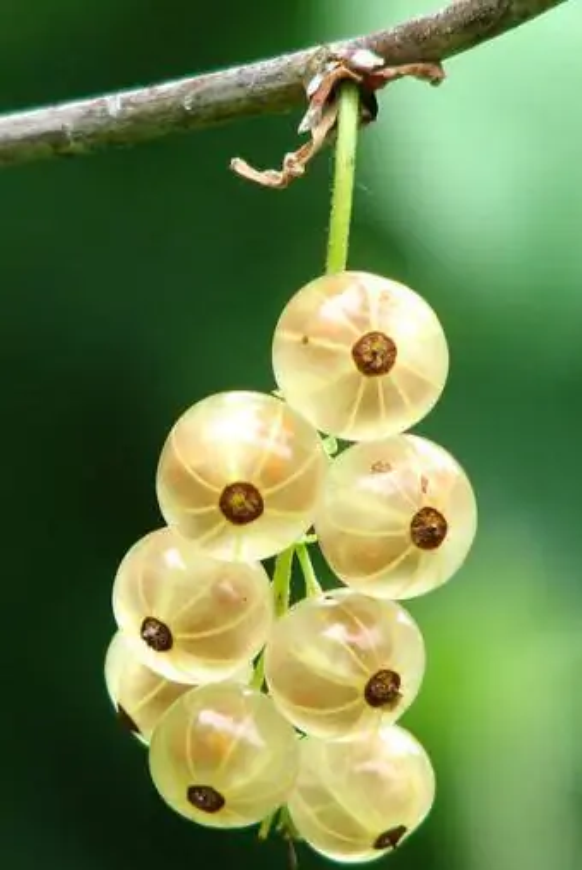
What is the distance between the camera and the round fruit at pixel (360, 355) (inches)?
5.2in
Range to the point at (190, 437) (inches)?
5.2in
Tell me the distance from the camera to the fruit cluster at pixel (250, 617). (in inches)
5.3in
Length of the straight line joining the round fruit at pixel (360, 355) and the fruit cluster at pixel (250, 617) (inches)?
0.6in
